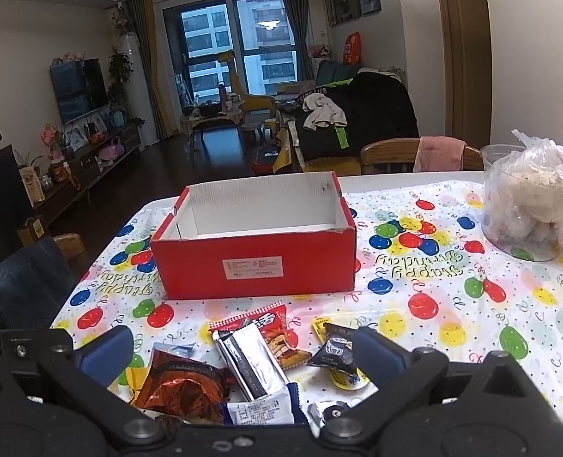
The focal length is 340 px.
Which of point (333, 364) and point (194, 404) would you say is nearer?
point (194, 404)

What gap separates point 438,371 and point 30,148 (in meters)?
3.504

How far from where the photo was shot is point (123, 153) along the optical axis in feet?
12.980

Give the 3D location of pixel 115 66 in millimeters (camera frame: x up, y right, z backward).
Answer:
(2314, -2241, -4017)

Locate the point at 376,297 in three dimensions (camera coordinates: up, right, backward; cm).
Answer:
(-9.6, 13.7, -47.5)

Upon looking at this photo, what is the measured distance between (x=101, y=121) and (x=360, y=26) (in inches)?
129.63

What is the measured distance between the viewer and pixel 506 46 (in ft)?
3.291

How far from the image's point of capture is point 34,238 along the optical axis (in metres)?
2.026

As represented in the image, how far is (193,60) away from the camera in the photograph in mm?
4800

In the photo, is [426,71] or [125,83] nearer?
[426,71]

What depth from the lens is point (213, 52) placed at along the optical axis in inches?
188.02

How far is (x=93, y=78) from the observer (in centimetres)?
364.1

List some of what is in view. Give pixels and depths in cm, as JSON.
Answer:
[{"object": "silver bar", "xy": [251, 362], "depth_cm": 34.3}, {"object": "dark small pack", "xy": [335, 352], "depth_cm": 35.5}, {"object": "empty red box", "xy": [257, 265], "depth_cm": 47.1}, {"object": "copper-red foil bag", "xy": [182, 383], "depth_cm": 30.6}]

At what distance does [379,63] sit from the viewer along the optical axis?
2.612 metres

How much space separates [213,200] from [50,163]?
10.242 ft

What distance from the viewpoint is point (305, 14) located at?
4280mm

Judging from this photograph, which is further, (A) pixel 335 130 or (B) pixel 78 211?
(B) pixel 78 211

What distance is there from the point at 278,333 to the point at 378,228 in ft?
1.126
